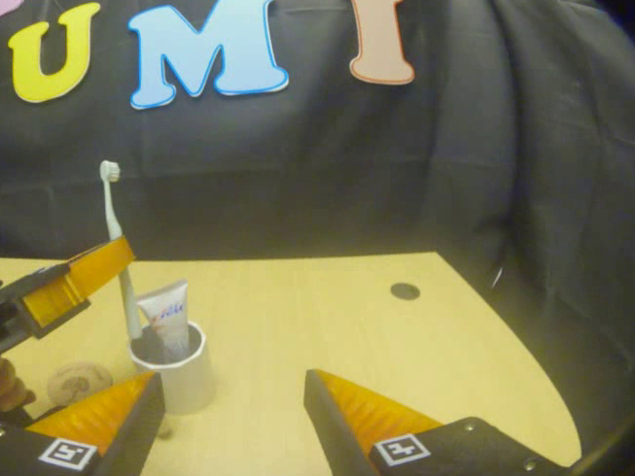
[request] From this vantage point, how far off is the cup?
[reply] approximately 9.1 in
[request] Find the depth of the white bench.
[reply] white bench not visible
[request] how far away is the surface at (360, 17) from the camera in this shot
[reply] approximately 19.8 in
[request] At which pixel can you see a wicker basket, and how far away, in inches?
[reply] no wicker basket visible
